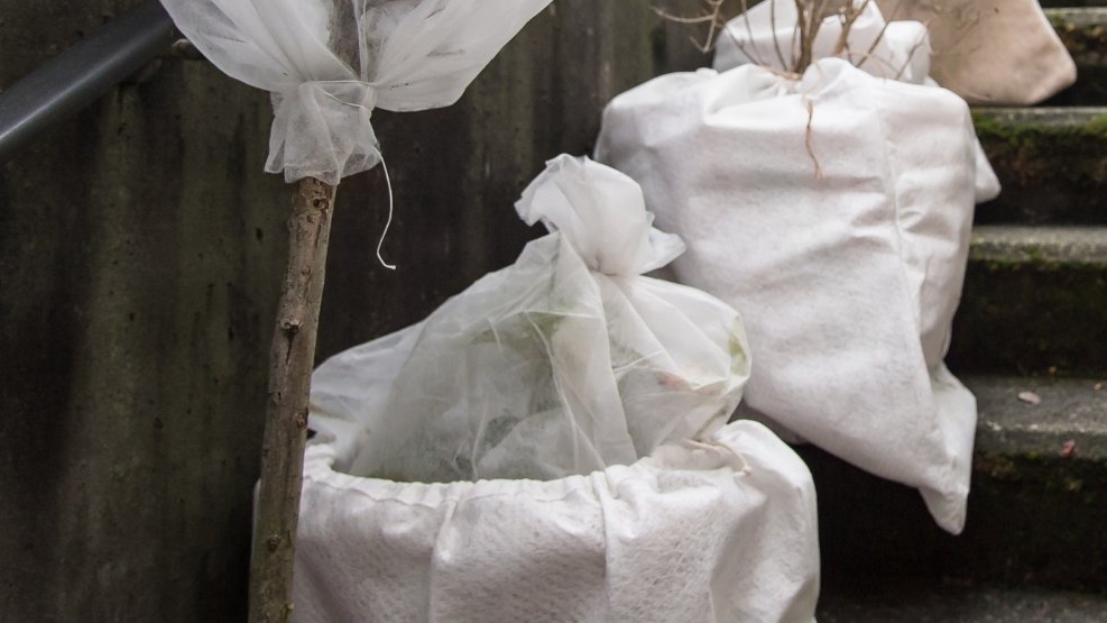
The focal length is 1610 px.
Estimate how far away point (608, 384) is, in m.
1.765
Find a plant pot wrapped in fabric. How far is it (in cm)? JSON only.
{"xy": [827, 231], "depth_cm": 214.0}
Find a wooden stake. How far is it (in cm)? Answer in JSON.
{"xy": [291, 404], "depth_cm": 145.8}
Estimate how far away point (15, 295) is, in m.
1.509
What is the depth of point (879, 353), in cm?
207.4
